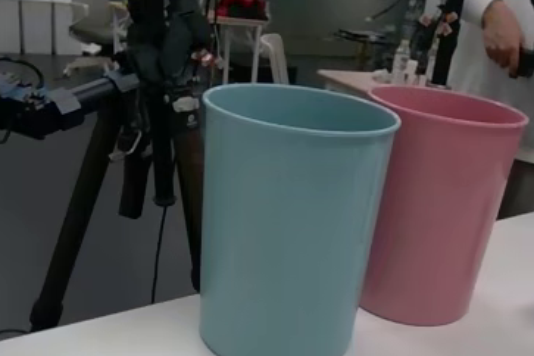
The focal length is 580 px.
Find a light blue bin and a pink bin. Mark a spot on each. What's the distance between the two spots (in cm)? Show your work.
Light blue bin: pixel (290, 202), depth ≈ 39.7 cm
Pink bin: pixel (446, 175), depth ≈ 50.0 cm
Difference across the image ≈ 13.2 cm
Depth difference = 50.0 − 39.7 = 10.3 cm
Total distance = √(difference across the image² + depth difference²) = √(13.2² + 10.3²) = 16.7 cm
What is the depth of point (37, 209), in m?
2.325
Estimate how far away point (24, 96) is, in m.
0.503
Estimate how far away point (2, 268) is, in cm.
188.5
